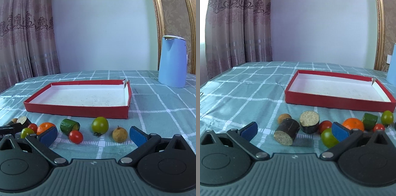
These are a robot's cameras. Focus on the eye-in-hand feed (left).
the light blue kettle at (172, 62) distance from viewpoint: 0.394 m
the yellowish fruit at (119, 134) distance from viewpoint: 0.190 m
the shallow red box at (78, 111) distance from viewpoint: 0.269 m
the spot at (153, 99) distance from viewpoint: 0.334 m
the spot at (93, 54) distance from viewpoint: 1.206 m
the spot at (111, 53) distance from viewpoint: 1.131 m
